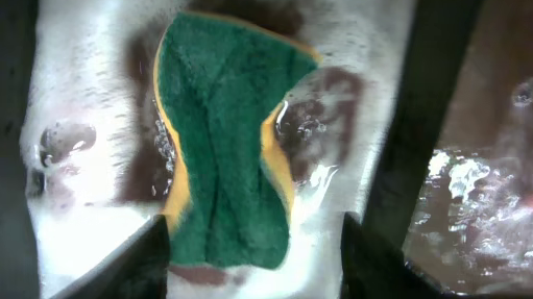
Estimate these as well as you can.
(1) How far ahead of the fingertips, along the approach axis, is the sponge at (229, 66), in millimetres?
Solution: 58
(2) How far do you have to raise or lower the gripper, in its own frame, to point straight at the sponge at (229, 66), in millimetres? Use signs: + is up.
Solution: 29
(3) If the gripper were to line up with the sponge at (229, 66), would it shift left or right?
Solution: left
